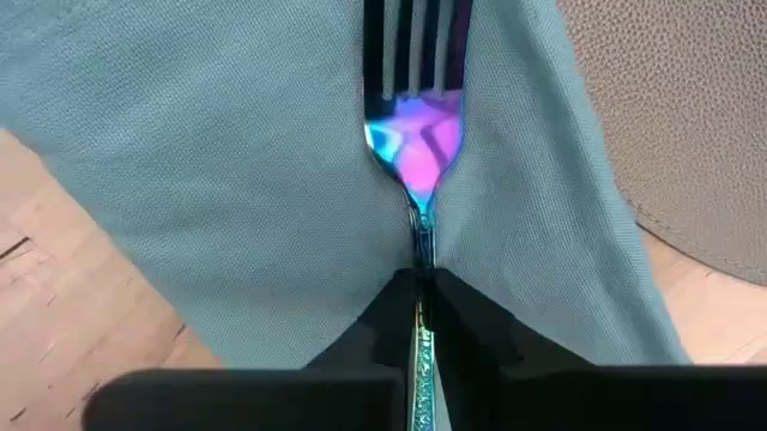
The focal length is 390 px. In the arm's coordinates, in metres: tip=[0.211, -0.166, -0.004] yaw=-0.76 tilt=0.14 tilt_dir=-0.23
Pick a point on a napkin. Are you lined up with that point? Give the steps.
Napkin: at (240, 180)
Where the gripper would land: (420, 282)
Error right in the picture ≈ -0.047 m
Error up in the picture ≈ 0.031 m
Picture right, in the arm's axes = (cos(yaw), sin(yaw)) = (cos(-0.76), sin(-0.76)) = (0.725, -0.689)
Picture up, in the arm's axes = (-sin(yaw), cos(yaw)) = (0.689, 0.725)
Move = error right * picture right + error up * picture up = -0.047 * (0.725, -0.689) + 0.031 * (0.689, 0.725) = (-0.013, 0.055) m
New position = tip + move = (0.211, -0.166) + (-0.013, 0.055) = (0.198, -0.111) m
Length of the move = sqrt((-0.013)^2 + 0.055^2) = 0.057 m
Lined up (within 0.02 m)? 0.057 >= 0.02, so no
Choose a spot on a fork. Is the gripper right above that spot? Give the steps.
Fork: at (415, 132)
Where the gripper would land: (420, 282)
Error right in the picture ≈ -0.003 m
Error up in the picture ≈ 0.043 m
Picture right, in the arm's axes = (cos(yaw), sin(yaw)) = (cos(-0.76), sin(-0.76)) = (0.725, -0.689)
Picture up, in the arm's axes = (-sin(yaw), cos(yaw)) = (0.689, 0.725)
Move = error right * picture right + error up * picture up = -0.003 * (0.725, -0.689) + 0.043 * (0.689, 0.725) = (0.027, 0.033) m
New position = tip + move = (0.211, -0.166) + (0.027, 0.033) = (0.238, -0.133) m
Length of the move = sqrt(0.027^2 + 0.033^2) = 0.043 m
Lined up (within 0.02 m)? 0.043 >= 0.02, so no
